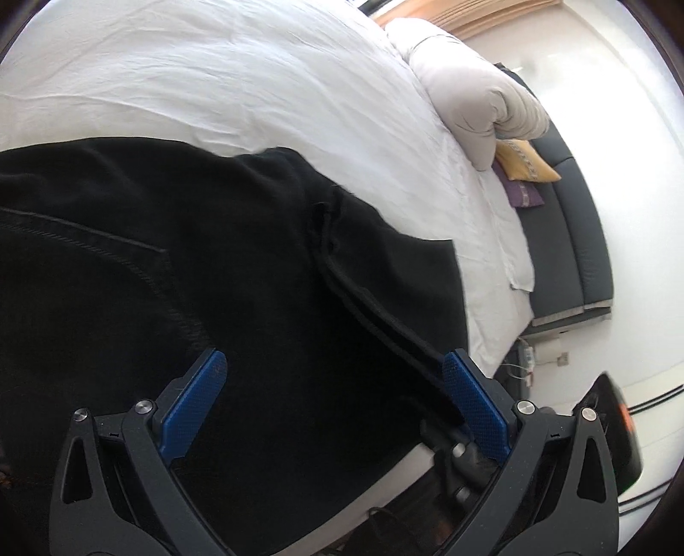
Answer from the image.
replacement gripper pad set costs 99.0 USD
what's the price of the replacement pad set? 99.0 USD
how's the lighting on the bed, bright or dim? The bed is brightly lit, with the white sheet showing clearly.
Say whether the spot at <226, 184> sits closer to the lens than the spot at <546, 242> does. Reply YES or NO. YES.
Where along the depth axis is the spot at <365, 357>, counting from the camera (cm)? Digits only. 20.1
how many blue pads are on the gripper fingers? Two
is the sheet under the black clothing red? No, it's white
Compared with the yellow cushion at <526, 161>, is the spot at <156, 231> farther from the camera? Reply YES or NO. NO.
